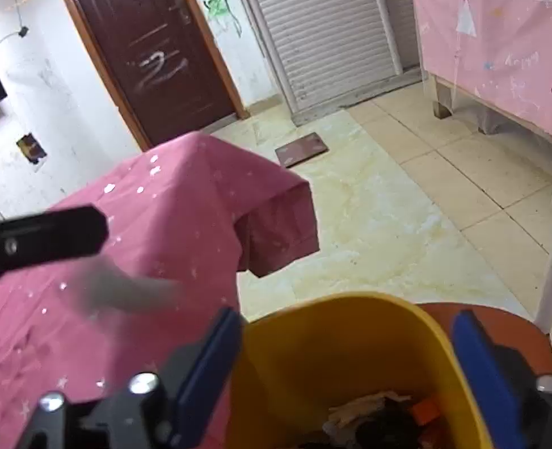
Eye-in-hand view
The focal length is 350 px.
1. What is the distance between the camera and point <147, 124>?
102.4 inches
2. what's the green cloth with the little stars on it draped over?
the cloth with the little stars is pink, not green, and it looks draped over a table.
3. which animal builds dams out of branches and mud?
a beaver
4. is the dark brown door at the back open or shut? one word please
shut
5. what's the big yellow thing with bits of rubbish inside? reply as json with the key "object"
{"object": "bin"}
